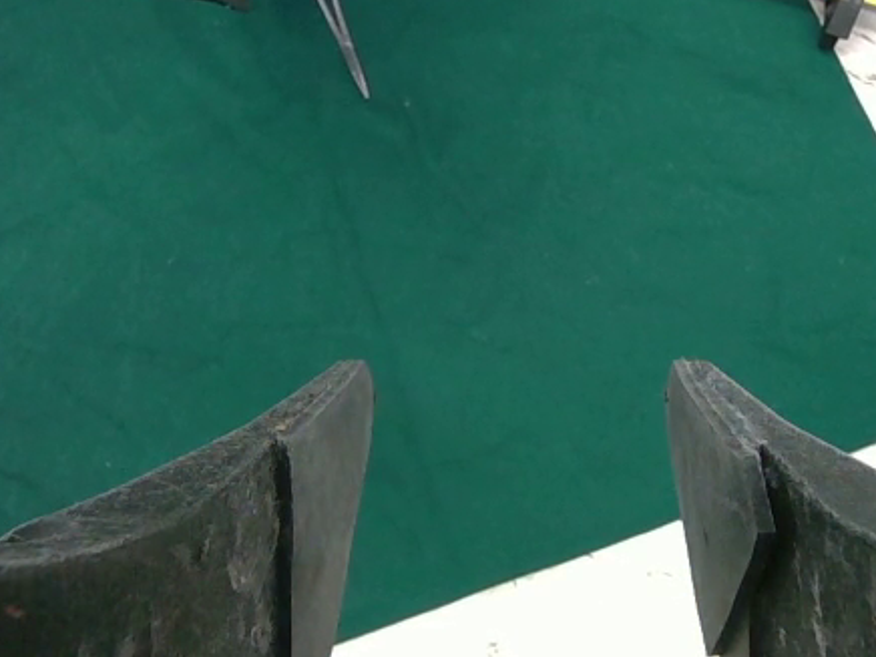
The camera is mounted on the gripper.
**what sideways move puts the gripper in line with the thin silver instrument seen at column 330, row 3?**
Left: 12.4 cm.

**What side-to-side motion aligns the claw with the dark green cloth seen at column 605, row 173?**
Right: 3.9 cm.

**How far in front of the end effector tip, along its axis, is the dark green cloth seen at column 605, row 173?**
24.7 cm.

**From where this photo was taken, how far away is the thin silver instrument seen at column 330, row 3?**
48.0 cm.

